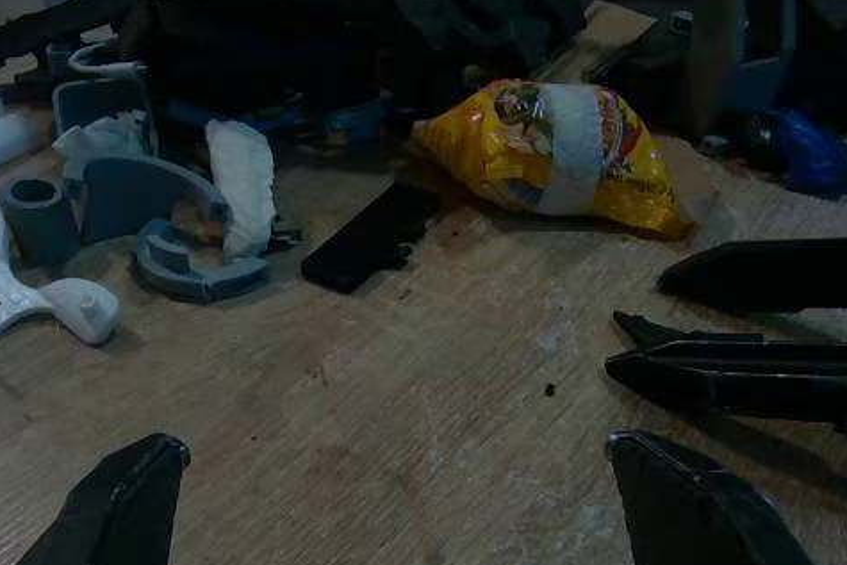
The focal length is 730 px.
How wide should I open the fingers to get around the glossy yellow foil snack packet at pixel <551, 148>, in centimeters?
About 5.8cm.
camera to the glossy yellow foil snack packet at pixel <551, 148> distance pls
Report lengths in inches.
About 12.4in.
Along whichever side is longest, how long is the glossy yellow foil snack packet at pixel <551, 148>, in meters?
About 0.117m.
